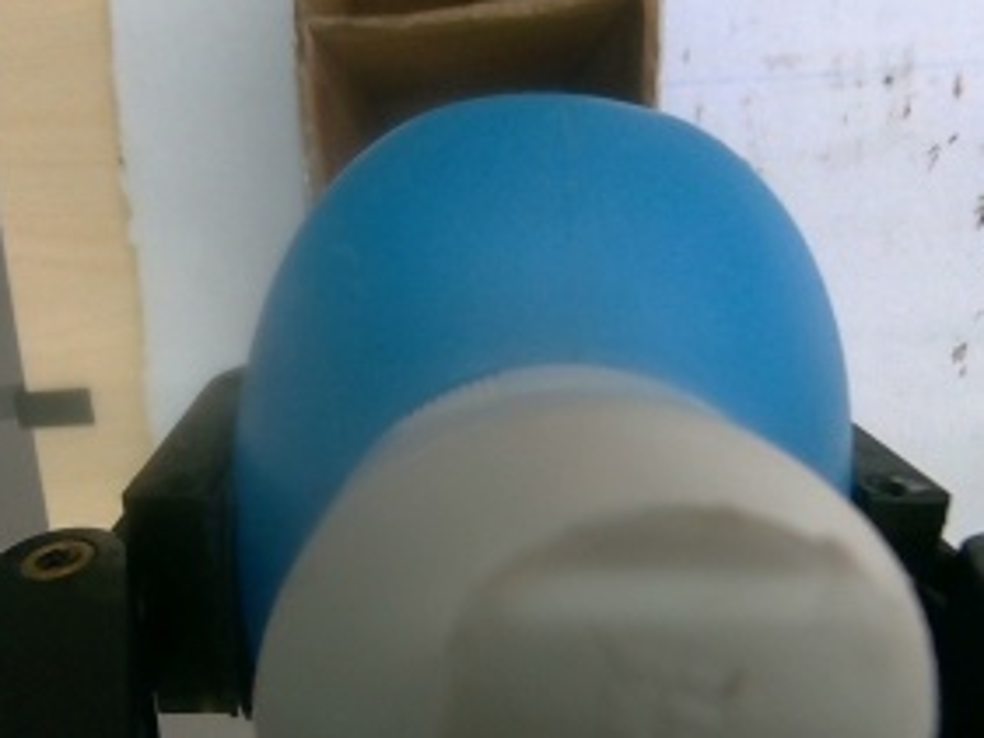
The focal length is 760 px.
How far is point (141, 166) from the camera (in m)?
0.389
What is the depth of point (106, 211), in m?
0.408
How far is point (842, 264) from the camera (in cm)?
37.1
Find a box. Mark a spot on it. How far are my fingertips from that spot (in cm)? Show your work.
Where the fingertips would meet: pixel (488, 439), depth: about 11.4 cm
Box: pixel (421, 36), depth: about 22.9 cm
Ahead = object depth - fingertip depth = 22.9 - 11.4 = 11.5 cm
Right of the fingertips: about -1.0 cm
Down from the fingertips: about -11.4 cm
Total distance = sqrt(ahead^2 + right^2 + down^2) = sqrt(11.5^2 + (-1.0)^2 + (-11.4)^2) = 16.2 cm
